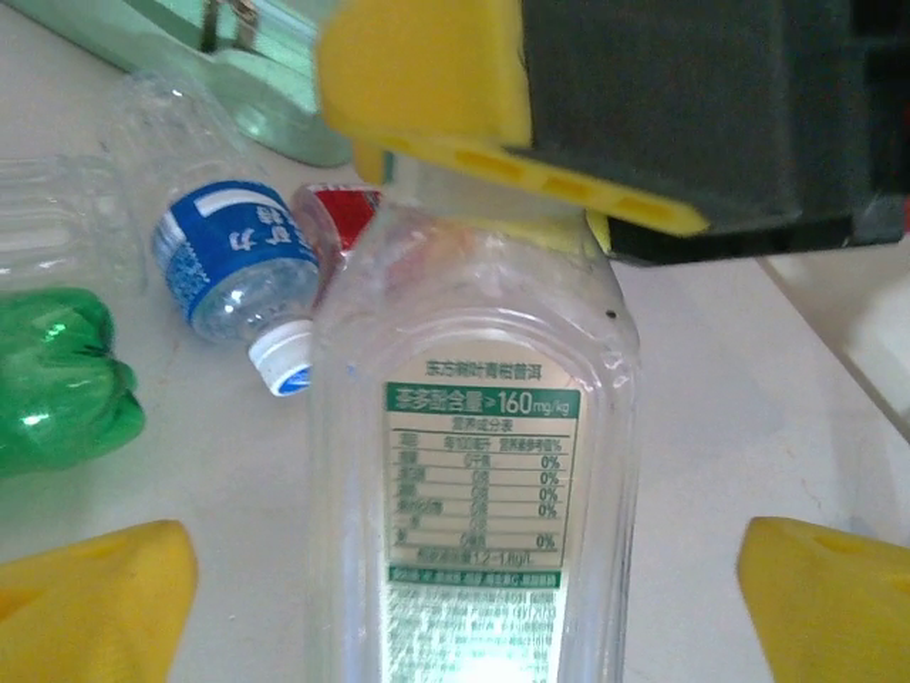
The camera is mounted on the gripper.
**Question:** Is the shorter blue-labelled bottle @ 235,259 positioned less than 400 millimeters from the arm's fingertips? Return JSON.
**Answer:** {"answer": true}

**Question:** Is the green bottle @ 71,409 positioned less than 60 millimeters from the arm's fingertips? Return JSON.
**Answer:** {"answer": false}

